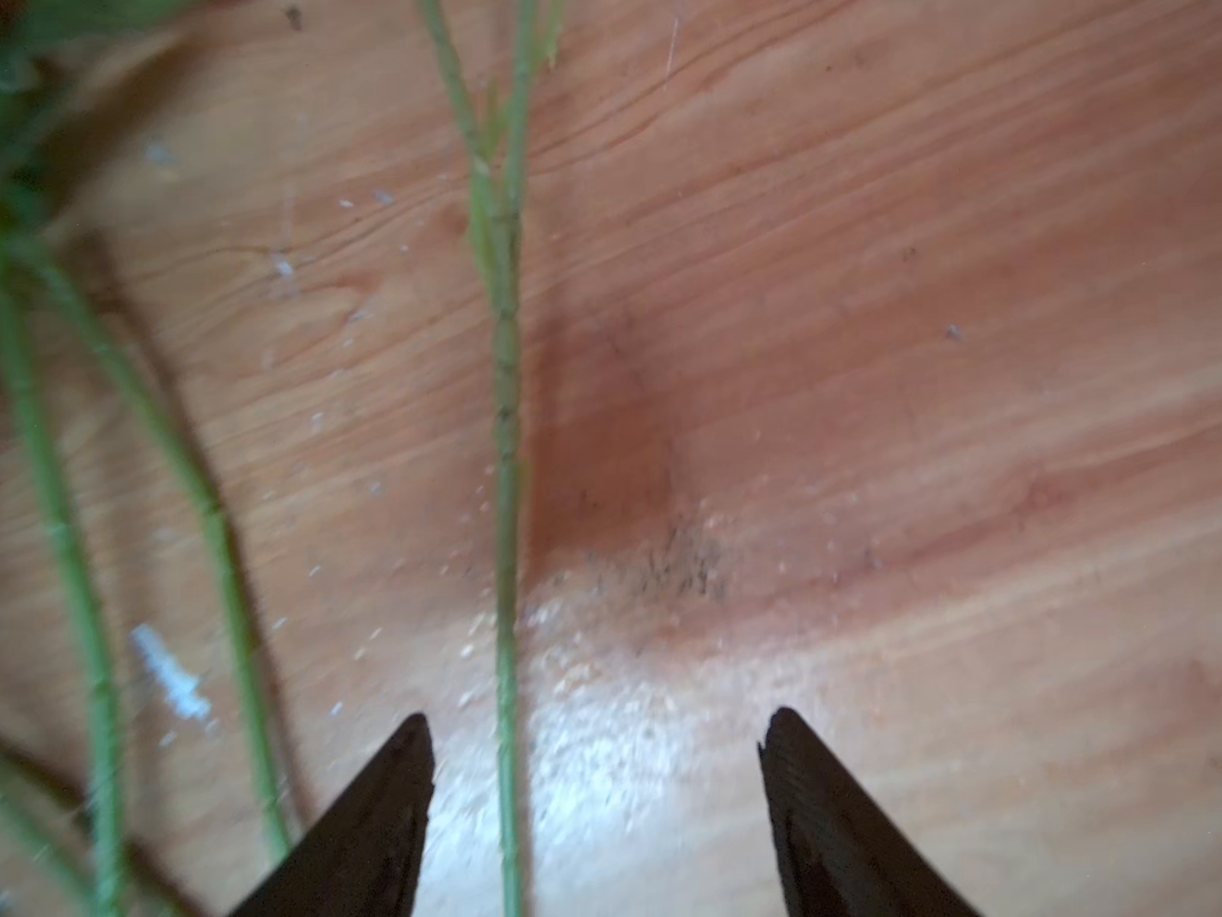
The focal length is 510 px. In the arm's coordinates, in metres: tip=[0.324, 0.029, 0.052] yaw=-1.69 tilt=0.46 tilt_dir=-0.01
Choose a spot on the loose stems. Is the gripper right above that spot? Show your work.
Loose stems: at (57, 509)
Going straight down, the gripper lands at: (605, 649)
Offset right in the image ~ -0.144 m
Offset up in the image ~ 0.034 m
Image right, in the arm's axes = (cos(yaw), sin(yaw)) = (cos(-1.69), sin(-1.69)) = (-0.119, -0.993)
Image up, in the arm's axes = (-sin(yaw), cos(yaw)) = (0.993, -0.119)
Move = offset right * image right + offset up * image up = -0.144 * (-0.119, -0.993) + 0.034 * (0.993, -0.119) = (0.051, 0.139) m
Target = tip + move = (0.324, 0.029) + (0.051, 0.139) = (0.375, 0.168) m
Distance to move = sqrt(0.051**2 + 0.139**2) = 0.148 m
Lined up (within 0.02 m)? 0.148 >= 0.02, so no
